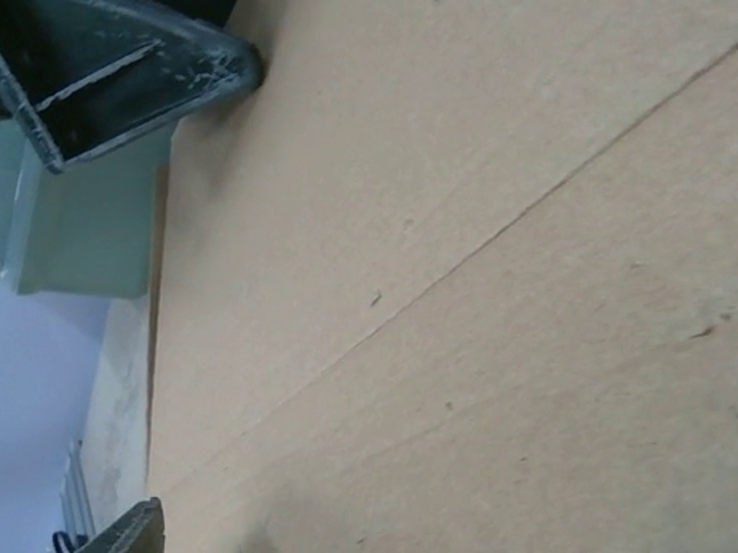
> Give the lateral move that would center the gripper on the cardboard at (547, 354). Reply in plain English.
The lateral move that lines the hand up with the cardboard at (547, 354) is 1.4 inches right.
